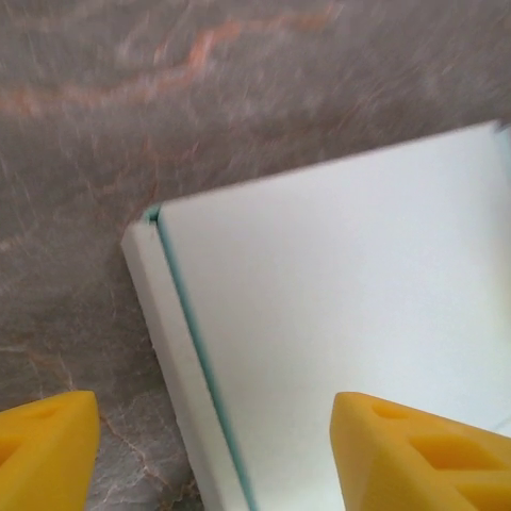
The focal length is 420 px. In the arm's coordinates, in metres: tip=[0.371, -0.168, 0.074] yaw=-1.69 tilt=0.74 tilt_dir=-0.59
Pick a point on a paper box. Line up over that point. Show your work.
Paper box: pixel (352, 320)
Going straight down, the gripper lands at: (191, 402)
Gap right in the picture ≈ 0.050 m
Gap up in the picture ≈ 0.021 m
Picture right, in the arm's axes = (cos(yaw), sin(yaw)) = (cos(-1.69), sin(-1.69)) = (-0.119, -0.993)
Picture up, in the arm's axes = (-sin(yaw), cos(yaw)) = (0.993, -0.119)
Move = gap right × picture right + gap up × picture up = 0.050 × (-0.119, -0.993) + 0.021 × (0.993, -0.119) = (0.015, -0.052) m
Target = tip + move = (0.371, -0.168) + (0.015, -0.052) = (0.386, -0.220) m
Distance to move = √(0.015² + (-0.052)²) = 0.054 m
Lined up already (within 0.02 m)? 0.054 ≥ 0.02, so no
